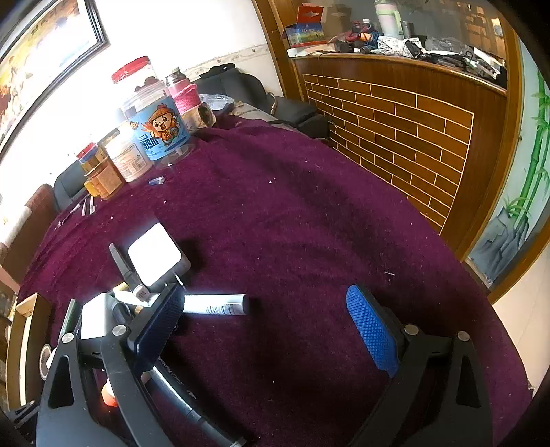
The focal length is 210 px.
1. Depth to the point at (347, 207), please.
It's 158 millimetres away.
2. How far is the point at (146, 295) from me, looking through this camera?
I'd say 149 millimetres.
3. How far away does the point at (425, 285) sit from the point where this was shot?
Approximately 101 millimetres.
